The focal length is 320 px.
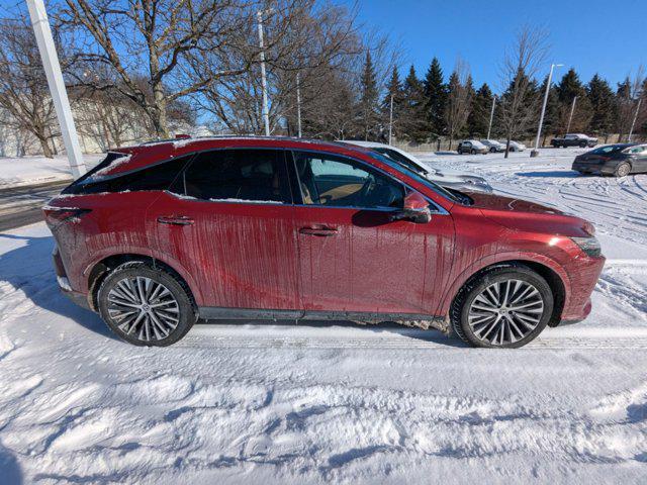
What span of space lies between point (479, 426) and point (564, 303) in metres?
1.41

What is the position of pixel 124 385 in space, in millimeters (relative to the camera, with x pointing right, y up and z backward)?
(-1452, -1046, -2363)

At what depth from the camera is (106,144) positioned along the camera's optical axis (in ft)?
121

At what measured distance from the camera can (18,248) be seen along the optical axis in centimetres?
543

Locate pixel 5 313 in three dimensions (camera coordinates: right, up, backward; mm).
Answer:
(-3263, -731, -3318)

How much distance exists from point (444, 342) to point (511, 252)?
0.97 m

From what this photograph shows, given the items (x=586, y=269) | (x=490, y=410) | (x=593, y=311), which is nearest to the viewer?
(x=490, y=410)

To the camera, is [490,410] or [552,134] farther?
[552,134]

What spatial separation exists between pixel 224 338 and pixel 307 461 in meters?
1.45

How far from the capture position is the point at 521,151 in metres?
34.9

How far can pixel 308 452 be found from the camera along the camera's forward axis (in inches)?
72.7

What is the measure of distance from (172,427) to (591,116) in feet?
243

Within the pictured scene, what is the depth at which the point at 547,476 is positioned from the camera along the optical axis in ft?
5.65

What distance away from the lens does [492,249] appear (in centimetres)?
255

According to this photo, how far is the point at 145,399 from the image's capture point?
224cm

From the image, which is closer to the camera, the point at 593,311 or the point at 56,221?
the point at 56,221

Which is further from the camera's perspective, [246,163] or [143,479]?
[246,163]

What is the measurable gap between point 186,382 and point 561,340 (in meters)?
3.21

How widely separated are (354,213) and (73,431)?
2.30 m

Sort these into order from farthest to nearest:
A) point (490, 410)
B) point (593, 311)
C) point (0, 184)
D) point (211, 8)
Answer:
1. point (0, 184)
2. point (211, 8)
3. point (593, 311)
4. point (490, 410)

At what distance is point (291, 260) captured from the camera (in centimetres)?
263

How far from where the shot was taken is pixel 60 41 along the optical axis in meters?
6.45

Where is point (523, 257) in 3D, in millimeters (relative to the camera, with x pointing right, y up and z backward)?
(1592, -117, -2578)
